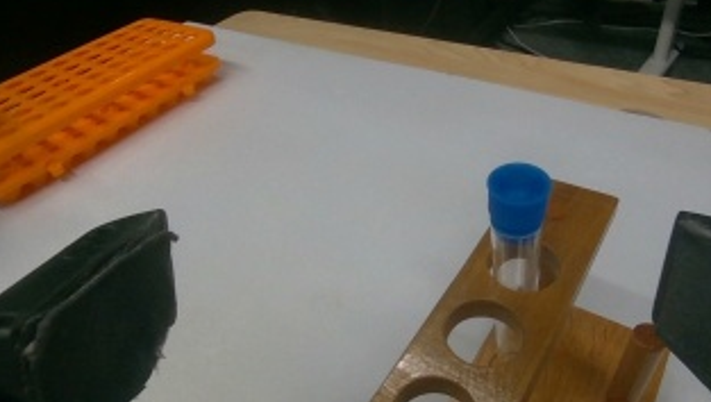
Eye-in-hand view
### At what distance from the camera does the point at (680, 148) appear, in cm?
Approximately 31.4 centimeters.

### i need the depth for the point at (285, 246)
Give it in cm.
Approximately 30.5 centimeters.

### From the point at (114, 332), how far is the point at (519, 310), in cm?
Approximately 11.3 centimeters.

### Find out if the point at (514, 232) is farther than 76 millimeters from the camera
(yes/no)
Yes.

